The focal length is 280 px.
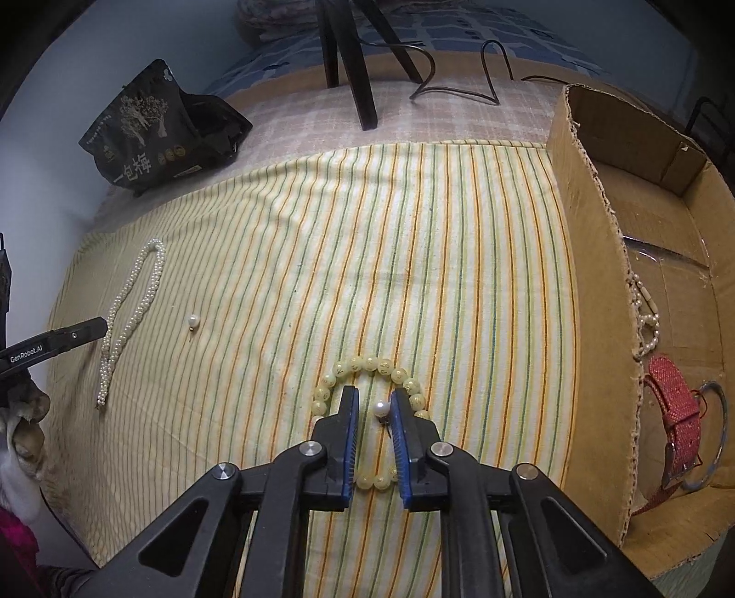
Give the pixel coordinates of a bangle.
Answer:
(717, 437)

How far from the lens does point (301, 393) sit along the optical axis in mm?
138

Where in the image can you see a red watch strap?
[675, 405]

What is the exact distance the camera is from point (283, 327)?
0.152m

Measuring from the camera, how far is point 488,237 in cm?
14.4

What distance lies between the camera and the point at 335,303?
15.1 centimetres

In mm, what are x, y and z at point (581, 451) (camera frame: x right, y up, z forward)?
(91, -57, 87)

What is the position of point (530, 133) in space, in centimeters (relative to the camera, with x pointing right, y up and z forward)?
(13.5, 15.7, 17.0)

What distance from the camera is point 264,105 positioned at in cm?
27.1

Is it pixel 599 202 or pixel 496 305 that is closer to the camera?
pixel 599 202

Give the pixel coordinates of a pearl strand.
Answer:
(646, 318)

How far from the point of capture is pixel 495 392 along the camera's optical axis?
0.390 ft

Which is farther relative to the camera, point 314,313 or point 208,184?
point 208,184

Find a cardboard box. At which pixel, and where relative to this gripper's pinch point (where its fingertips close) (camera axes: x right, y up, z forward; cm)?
(593, 193), offset (9.1, 8.8, -4.9)

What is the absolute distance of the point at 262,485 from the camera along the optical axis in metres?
0.062

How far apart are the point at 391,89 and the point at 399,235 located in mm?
208

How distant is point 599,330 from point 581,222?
0.056 metres

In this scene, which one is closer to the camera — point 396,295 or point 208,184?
point 396,295

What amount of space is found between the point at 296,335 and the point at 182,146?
24.1 centimetres

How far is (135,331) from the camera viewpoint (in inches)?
7.24

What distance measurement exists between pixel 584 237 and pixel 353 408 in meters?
0.131

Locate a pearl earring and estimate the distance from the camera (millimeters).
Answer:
[381,408], 125 millimeters

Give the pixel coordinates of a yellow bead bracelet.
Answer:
(368, 368)
